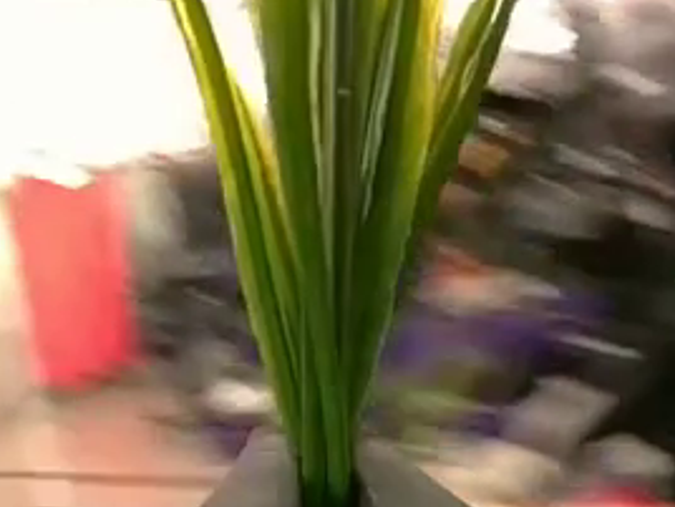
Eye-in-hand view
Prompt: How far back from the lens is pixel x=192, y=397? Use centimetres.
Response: It's about 454 cm away.

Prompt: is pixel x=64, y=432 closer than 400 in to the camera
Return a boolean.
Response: True

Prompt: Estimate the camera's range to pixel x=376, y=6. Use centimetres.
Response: That's 10 cm.

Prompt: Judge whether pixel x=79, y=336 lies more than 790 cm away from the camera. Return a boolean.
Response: False

